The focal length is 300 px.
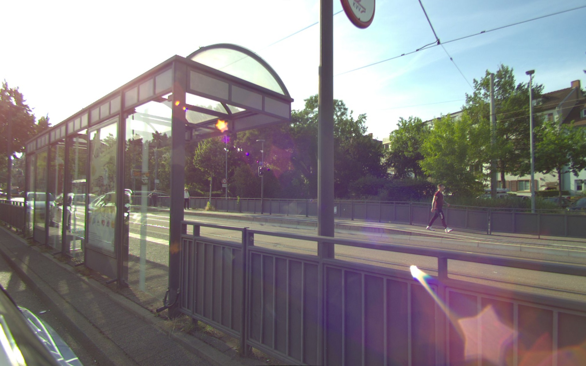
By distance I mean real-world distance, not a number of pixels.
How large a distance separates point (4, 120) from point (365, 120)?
38047 millimetres

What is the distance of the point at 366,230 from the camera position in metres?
11.4

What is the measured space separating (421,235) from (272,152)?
19.6 m

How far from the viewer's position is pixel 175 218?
1915 cm

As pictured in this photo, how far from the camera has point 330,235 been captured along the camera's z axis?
11650 millimetres

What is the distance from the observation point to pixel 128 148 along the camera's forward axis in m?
4.07

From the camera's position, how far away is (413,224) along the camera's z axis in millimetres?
12829

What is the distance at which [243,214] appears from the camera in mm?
19990

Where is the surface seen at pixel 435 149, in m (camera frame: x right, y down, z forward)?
(11.09, -2.36, 23.00)

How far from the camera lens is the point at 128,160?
13.2ft

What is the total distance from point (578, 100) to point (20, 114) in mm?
58679

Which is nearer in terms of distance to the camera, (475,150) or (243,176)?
(475,150)

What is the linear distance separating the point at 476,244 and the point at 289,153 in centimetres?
2350

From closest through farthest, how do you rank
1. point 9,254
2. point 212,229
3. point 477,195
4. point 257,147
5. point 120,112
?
1. point 120,112
2. point 9,254
3. point 212,229
4. point 477,195
5. point 257,147

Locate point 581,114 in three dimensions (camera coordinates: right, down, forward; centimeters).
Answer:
(3730, -836, 3872)

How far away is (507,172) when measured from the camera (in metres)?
36.5

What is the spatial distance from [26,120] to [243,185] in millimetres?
19589

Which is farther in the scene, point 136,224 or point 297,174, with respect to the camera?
point 297,174

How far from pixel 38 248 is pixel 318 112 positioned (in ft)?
26.0

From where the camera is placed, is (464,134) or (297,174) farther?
(297,174)

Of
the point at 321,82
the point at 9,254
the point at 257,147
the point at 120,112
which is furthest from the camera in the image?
the point at 257,147

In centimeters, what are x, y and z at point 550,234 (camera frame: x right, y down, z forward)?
(869, 169, 1011)

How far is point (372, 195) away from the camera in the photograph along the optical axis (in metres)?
26.7
